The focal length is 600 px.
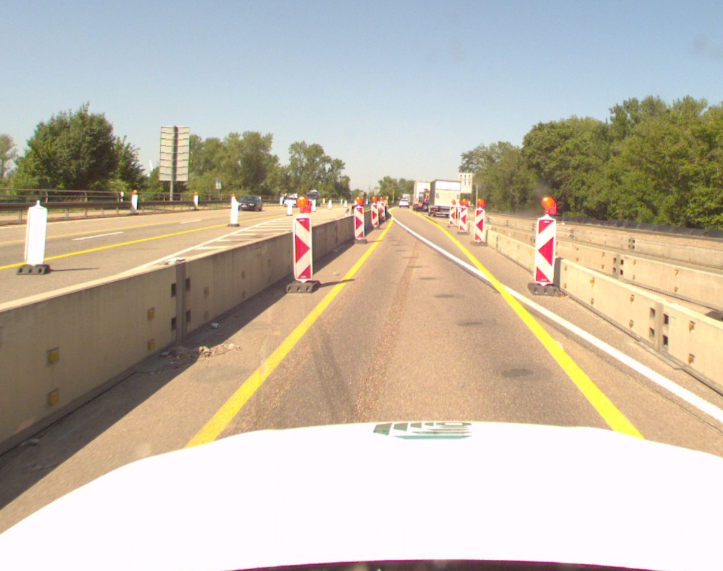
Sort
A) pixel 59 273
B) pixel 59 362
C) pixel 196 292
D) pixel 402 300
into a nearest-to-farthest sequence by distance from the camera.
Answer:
pixel 59 362
pixel 196 292
pixel 402 300
pixel 59 273

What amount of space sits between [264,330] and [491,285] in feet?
15.0

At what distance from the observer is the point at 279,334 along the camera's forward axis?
23.0 feet

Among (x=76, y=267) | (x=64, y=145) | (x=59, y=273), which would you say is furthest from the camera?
(x=64, y=145)

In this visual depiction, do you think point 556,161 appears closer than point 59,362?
No

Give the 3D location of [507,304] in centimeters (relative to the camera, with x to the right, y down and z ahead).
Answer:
(201, 24, 820)

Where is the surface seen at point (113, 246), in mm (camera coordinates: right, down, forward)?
(-6894, -1175, 17652)

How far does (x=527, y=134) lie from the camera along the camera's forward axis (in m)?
62.3

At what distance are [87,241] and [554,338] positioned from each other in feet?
54.3

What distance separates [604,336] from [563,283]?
2.94m

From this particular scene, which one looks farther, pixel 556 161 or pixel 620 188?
pixel 556 161

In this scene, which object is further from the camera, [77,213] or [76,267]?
[77,213]

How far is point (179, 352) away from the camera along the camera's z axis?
6089 millimetres

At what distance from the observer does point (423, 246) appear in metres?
17.8

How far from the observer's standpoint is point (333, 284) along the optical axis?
10652mm

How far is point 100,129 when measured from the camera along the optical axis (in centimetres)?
4122

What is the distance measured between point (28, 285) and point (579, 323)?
871cm

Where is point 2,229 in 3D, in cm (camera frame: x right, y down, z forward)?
(-1238, -203, 2215)

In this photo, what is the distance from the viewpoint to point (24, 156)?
132 feet

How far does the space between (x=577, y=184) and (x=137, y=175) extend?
128ft

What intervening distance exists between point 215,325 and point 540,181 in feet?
204

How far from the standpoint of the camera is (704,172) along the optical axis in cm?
3221

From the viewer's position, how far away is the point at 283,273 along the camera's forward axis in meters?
10.7
